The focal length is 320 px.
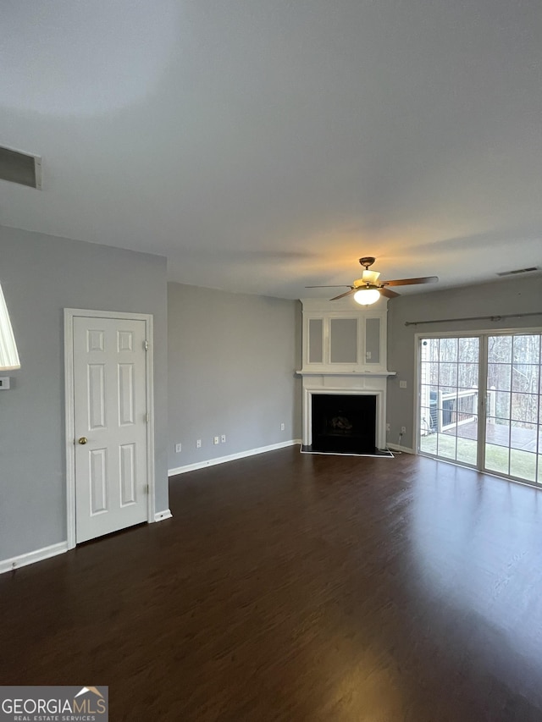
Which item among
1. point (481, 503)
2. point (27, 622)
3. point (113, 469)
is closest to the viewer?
point (27, 622)

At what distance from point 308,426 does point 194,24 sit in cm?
559

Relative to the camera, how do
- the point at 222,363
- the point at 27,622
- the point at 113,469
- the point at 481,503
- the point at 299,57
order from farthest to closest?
the point at 222,363 → the point at 481,503 → the point at 113,469 → the point at 27,622 → the point at 299,57

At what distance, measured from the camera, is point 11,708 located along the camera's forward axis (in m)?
1.56

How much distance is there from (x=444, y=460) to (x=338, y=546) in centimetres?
313

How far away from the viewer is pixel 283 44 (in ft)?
3.38

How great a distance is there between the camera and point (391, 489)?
4070 millimetres

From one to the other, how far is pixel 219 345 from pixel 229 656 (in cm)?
379

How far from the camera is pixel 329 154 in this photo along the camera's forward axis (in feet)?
5.22

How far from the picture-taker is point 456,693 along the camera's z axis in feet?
5.32

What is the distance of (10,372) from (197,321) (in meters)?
2.53

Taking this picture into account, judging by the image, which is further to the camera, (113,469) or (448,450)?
(448,450)

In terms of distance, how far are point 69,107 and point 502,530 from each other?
14.8ft

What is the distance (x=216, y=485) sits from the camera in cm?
423

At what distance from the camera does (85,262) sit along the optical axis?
9.32 feet

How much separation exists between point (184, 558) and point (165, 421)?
129 cm

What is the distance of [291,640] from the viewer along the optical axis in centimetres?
193

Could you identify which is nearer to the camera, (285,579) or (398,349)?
(285,579)

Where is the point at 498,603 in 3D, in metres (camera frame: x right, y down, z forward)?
(1.60, 1.71, 2.21)

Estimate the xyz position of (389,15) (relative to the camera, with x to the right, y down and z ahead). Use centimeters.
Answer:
(35, -103, 94)

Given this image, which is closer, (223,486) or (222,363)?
(223,486)

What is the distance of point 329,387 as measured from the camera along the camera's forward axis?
19.3ft

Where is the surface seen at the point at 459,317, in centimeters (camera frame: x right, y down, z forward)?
(289, -66, 484)
